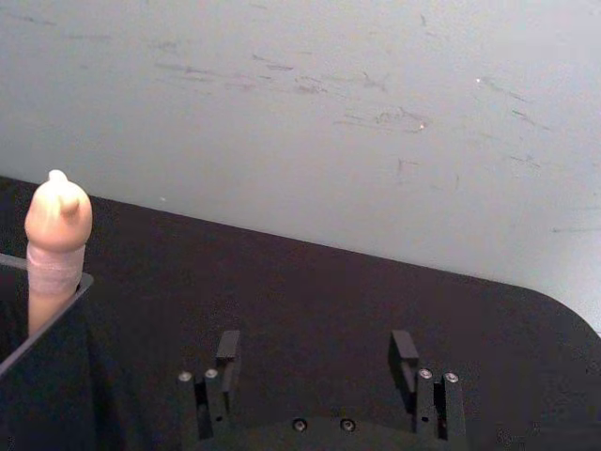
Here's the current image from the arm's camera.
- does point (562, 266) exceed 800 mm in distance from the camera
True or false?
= false
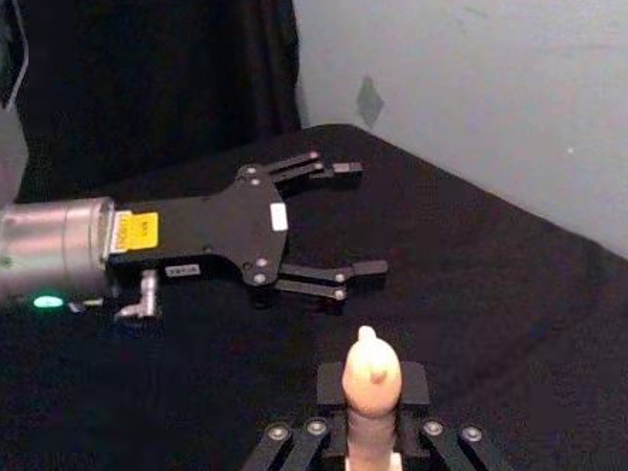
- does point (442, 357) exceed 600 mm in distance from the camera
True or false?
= false
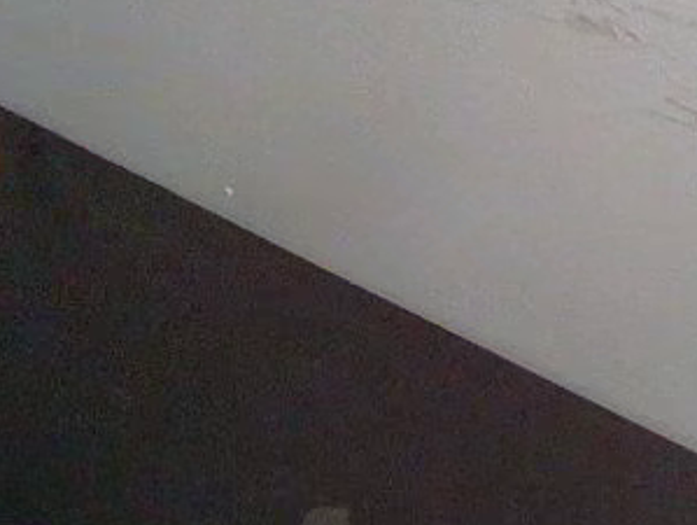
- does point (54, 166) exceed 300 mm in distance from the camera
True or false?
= true
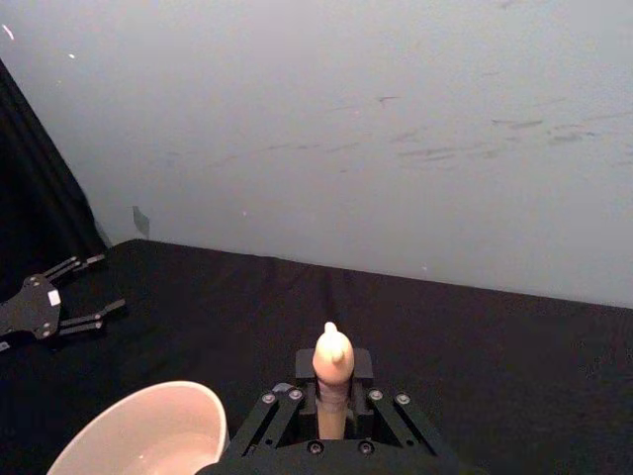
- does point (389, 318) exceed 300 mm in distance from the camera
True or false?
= true
